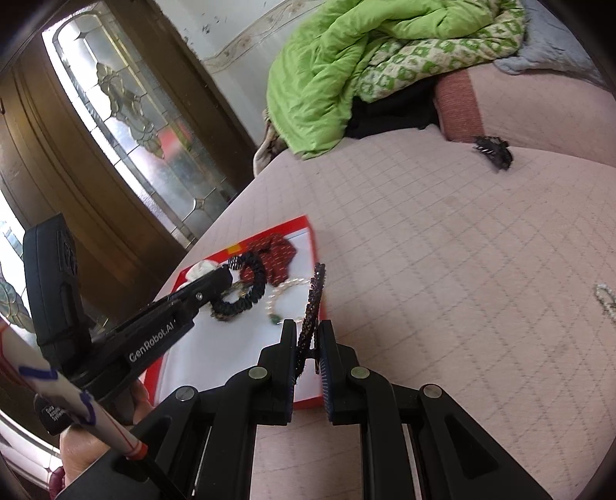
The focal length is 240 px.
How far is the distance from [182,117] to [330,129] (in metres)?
0.690

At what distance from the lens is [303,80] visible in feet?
1.618

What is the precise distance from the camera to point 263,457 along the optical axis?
16.1 cm

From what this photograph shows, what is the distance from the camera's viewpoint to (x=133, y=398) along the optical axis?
10.5 cm

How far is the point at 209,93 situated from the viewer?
2.672 ft

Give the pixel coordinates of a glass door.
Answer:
(127, 115)

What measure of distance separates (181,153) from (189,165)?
0.069 m

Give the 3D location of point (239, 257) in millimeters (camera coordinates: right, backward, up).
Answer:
(-55, -195, 7)

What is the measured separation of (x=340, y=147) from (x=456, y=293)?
1.542 feet

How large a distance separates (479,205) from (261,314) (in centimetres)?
32.4

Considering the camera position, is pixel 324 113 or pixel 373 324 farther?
pixel 324 113

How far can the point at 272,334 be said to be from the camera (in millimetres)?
254

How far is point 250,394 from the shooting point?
0.069m

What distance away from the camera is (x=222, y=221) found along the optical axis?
57.3 centimetres

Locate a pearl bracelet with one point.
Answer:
[287, 292]

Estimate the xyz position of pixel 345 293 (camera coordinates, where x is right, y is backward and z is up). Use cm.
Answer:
(4.6, -25.9, -3.1)

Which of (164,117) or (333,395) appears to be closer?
(333,395)

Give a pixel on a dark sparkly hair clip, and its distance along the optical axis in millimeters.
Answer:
[314, 307], 116 millimeters

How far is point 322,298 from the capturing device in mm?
268

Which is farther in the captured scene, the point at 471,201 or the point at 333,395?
the point at 471,201
